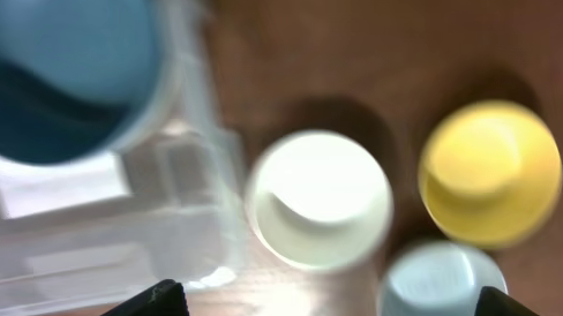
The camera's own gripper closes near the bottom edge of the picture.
With depth held fixed, what translation aligns the gripper with the light blue cup seen at x=64, y=53? Left 22.3 cm; up 3.6 cm.
Give me the range from the camera to the light blue cup seen at x=64, y=53. 31.3 cm.
Measure the gap from the fingertips to the yellow cup seen at x=492, y=163. 30.3 cm.
